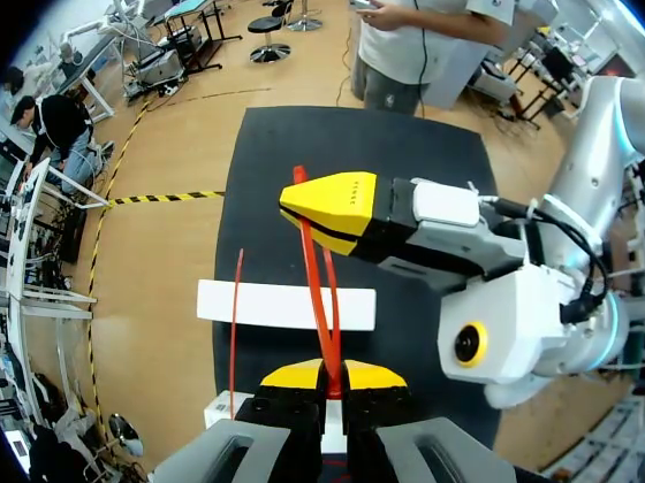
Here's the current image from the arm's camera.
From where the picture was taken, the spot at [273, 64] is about one hundred sixty-seven centimetres away.
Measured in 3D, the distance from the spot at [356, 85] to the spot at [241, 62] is one hundred fifteen centimetres.
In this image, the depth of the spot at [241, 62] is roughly one hundred sixty-nine centimetres.
